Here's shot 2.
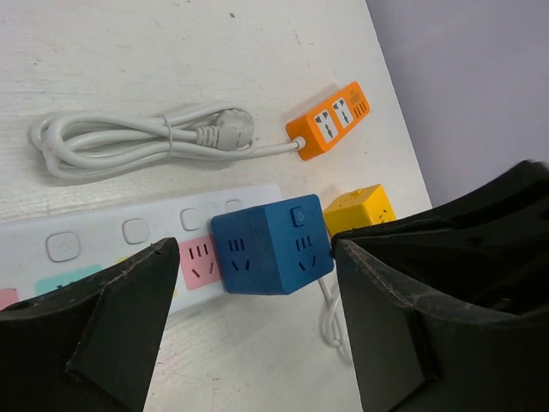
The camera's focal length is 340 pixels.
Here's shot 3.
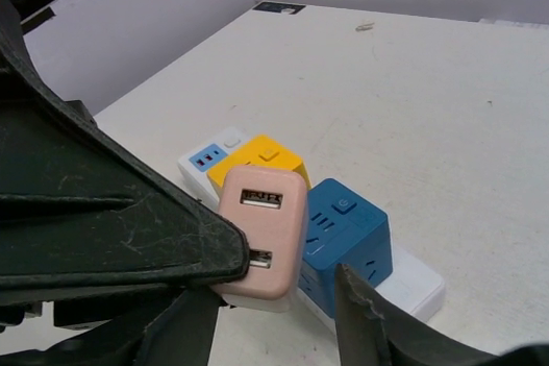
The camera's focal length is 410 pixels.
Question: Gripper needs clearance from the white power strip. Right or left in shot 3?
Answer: left

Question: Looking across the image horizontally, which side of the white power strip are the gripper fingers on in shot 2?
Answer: right

